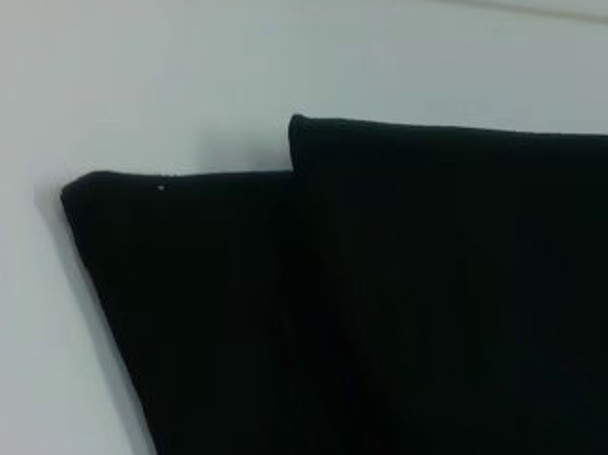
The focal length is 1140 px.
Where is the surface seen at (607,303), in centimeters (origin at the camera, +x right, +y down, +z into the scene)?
(8.0, 2.0, 30.5)

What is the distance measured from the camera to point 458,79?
15.10 inches

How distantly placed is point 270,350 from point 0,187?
73mm

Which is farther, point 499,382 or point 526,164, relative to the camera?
point 526,164

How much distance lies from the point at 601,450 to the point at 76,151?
144 millimetres

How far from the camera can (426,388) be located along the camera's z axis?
0.254 m

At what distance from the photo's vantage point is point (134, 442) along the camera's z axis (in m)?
0.235

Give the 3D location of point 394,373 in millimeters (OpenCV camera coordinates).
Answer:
(20, 32, 254)

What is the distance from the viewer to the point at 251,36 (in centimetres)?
34.9

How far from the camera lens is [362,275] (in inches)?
10.65

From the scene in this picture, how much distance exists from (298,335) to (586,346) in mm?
76

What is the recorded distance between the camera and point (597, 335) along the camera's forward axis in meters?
0.295

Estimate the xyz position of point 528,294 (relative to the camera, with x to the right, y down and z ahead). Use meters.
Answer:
(0.057, 0.017, 0.293)

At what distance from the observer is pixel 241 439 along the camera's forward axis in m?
0.240

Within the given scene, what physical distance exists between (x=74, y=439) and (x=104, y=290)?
0.125 feet

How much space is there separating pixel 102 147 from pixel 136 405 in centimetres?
7.6

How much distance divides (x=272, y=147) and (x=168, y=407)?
3.99 inches

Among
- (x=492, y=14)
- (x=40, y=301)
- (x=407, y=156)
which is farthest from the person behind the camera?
(x=492, y=14)

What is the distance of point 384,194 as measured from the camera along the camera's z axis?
29.5 cm

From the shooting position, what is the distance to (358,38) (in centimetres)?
37.4

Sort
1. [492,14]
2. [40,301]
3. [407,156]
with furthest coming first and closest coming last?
1. [492,14]
2. [407,156]
3. [40,301]

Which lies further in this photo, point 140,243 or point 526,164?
point 526,164
